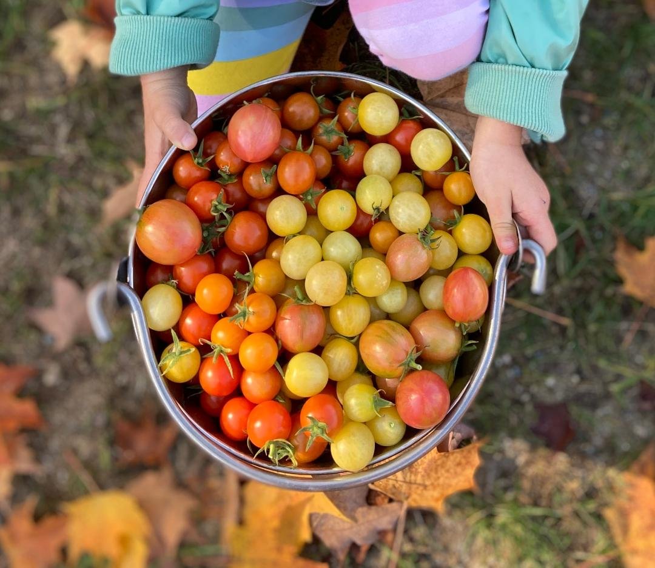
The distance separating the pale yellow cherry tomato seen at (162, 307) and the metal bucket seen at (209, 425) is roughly eight centimetres.
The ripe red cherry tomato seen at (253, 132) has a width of three centimetres.
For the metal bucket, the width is twenty-four centimetres.
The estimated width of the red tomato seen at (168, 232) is four centimetres.
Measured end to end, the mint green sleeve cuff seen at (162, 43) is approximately seven centimetres.
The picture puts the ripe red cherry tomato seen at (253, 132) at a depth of fifty-seven centimetres.
